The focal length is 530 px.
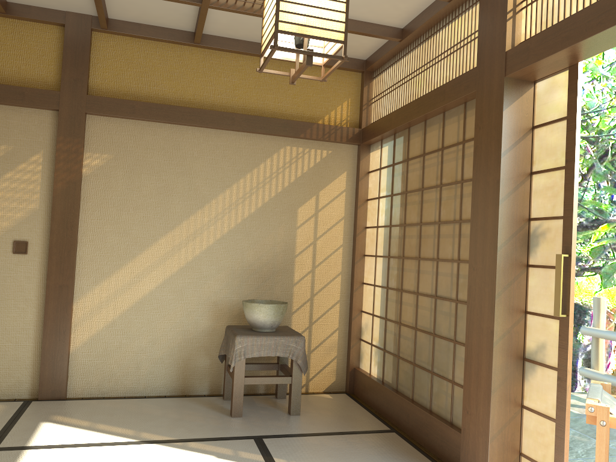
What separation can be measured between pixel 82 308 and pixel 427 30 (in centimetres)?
338

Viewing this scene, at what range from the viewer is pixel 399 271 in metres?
4.11

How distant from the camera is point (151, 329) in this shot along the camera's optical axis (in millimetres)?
4340

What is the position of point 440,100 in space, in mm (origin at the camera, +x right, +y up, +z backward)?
(866, 859, -3501)

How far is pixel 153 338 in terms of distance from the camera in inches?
171

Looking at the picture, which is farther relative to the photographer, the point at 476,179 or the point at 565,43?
the point at 476,179

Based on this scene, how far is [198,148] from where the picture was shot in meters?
4.48

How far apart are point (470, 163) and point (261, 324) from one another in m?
1.92

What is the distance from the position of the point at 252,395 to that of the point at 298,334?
2.61 ft

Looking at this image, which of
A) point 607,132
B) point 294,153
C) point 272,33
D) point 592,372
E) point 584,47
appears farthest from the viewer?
point 607,132

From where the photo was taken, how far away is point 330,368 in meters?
4.76

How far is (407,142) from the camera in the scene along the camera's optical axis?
4.12 metres

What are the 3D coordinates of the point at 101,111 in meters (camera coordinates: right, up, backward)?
(-1.63, 0.94, -4.20)

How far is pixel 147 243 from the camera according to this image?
171 inches

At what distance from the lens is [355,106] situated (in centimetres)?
488

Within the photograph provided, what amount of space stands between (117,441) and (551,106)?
316cm

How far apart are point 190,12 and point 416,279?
262 centimetres

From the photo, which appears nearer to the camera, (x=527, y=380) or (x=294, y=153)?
(x=527, y=380)

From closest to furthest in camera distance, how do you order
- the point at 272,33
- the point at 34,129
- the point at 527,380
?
1. the point at 272,33
2. the point at 527,380
3. the point at 34,129

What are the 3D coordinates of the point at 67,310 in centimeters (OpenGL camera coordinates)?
(-185, -61, -410)

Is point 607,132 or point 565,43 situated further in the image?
point 607,132

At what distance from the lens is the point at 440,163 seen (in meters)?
3.61

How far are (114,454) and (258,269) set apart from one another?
6.30ft
